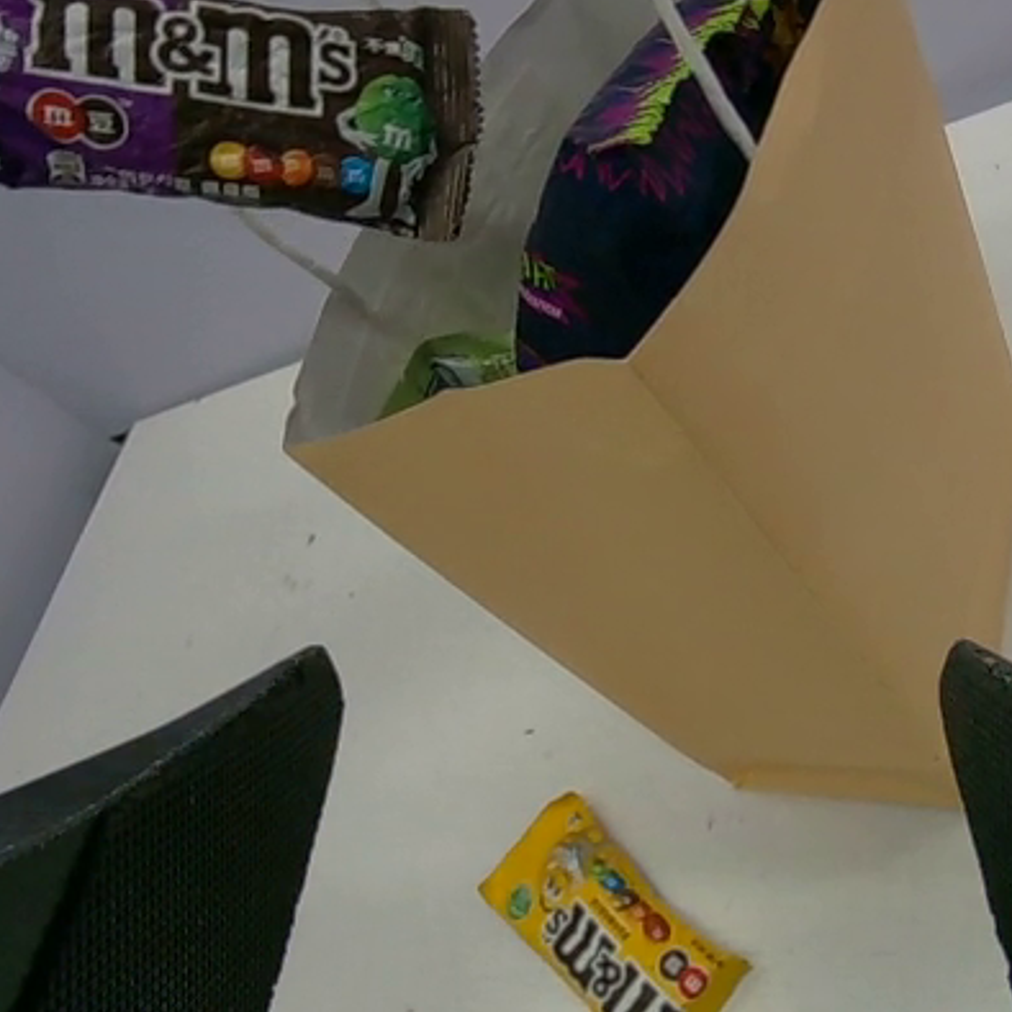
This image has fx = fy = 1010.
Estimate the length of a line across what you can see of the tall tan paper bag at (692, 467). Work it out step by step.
Real span ≈ 22.8 cm
Opposite edges: (558, 657), (941, 118)
Span in pixels = √((941 - 558)² + (657 - 118)²) = 661 px
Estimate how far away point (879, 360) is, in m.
0.296
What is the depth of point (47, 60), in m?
0.220
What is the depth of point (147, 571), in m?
0.805
